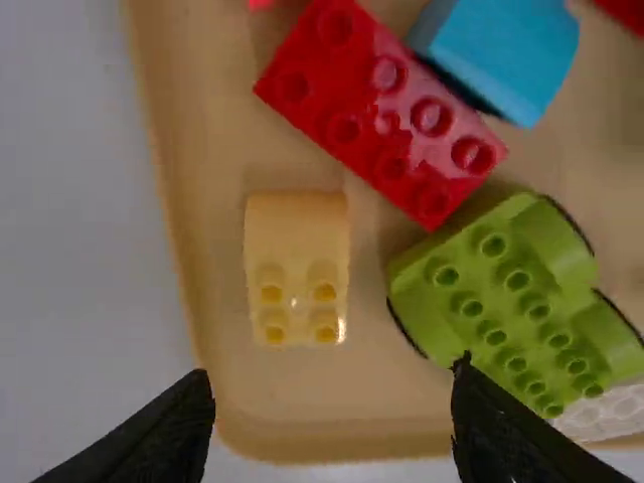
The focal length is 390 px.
the yellow block real-world length (inches)	2
deeper object, the green car vs the tan tray	tan tray
the yellow block depth from viewpoint (inches)	5
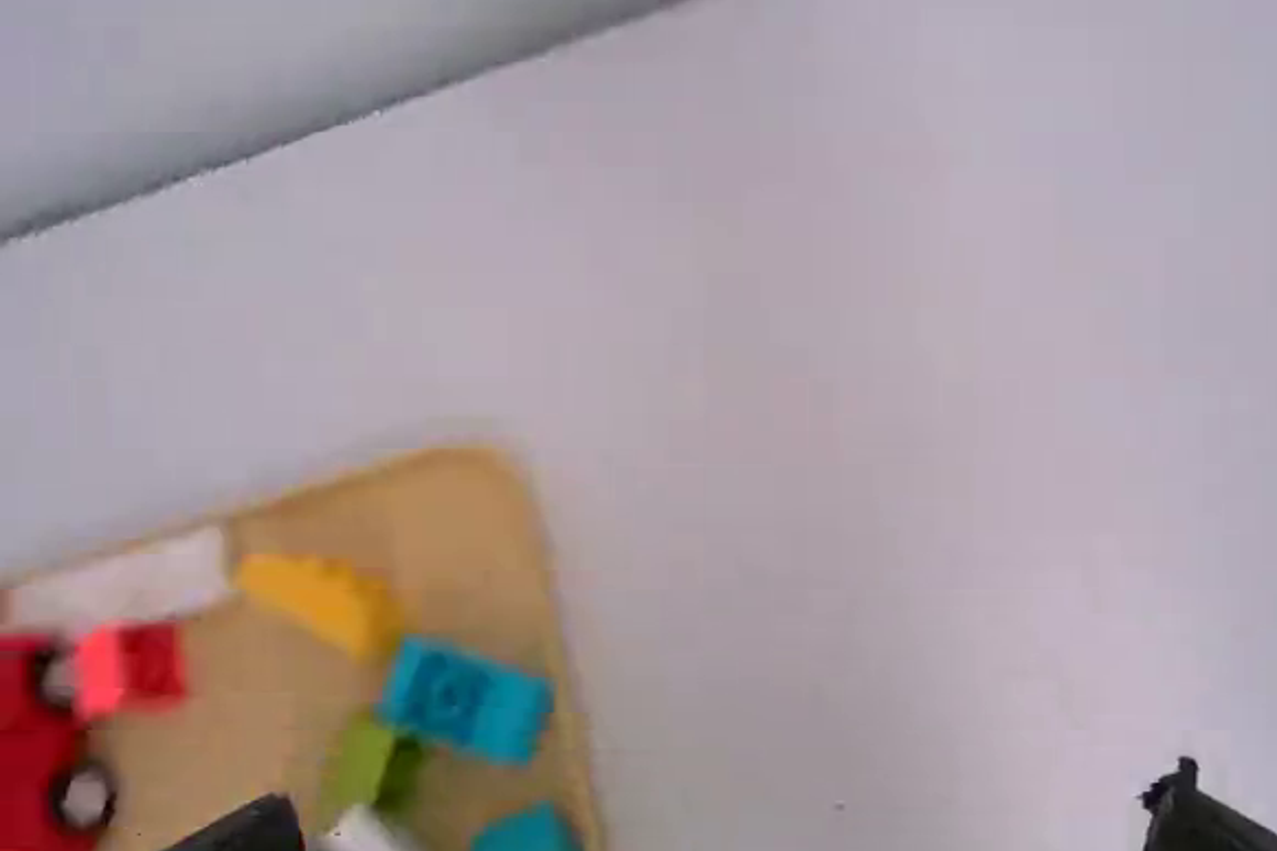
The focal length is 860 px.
the yellow block depth from viewpoint (inches)	12
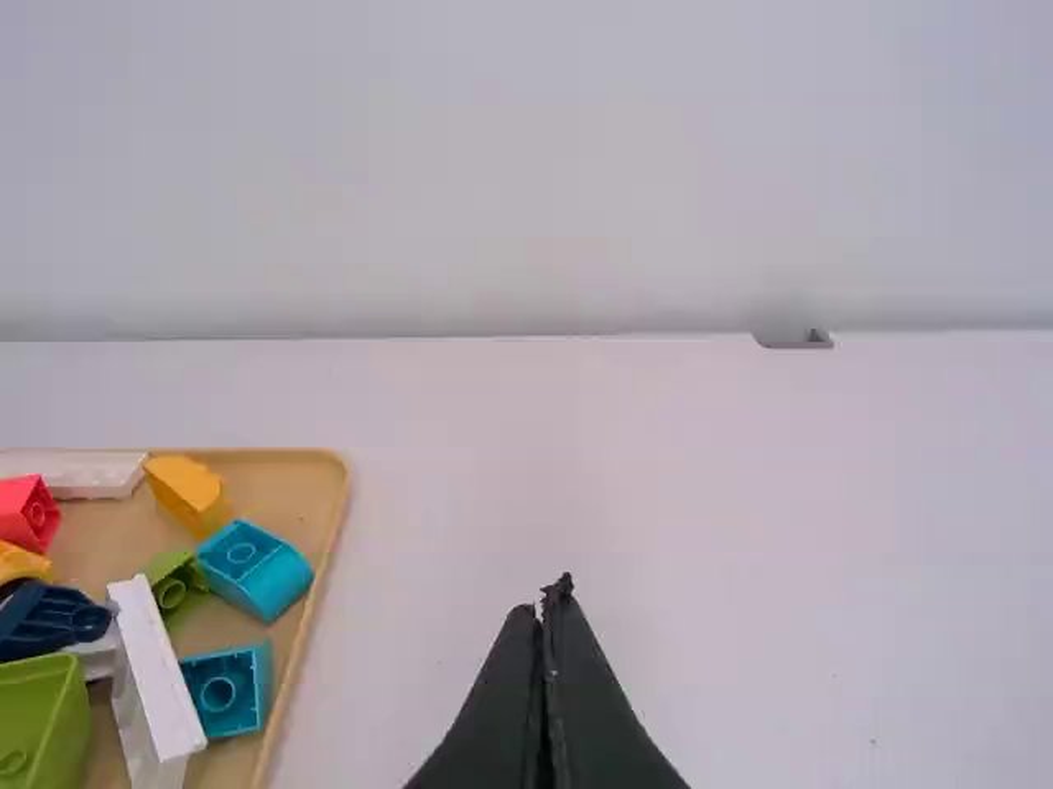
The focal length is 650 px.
the blue block at (255, 569) depth from viewpoint (inches)	12
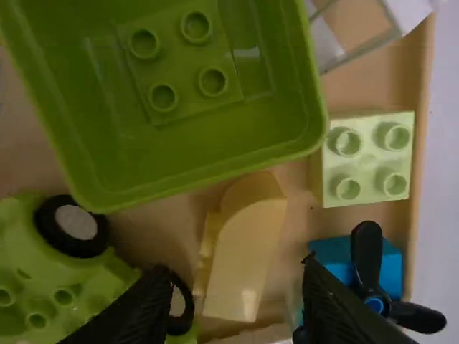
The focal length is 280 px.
the light green brick depth from viewpoint (inches)	4
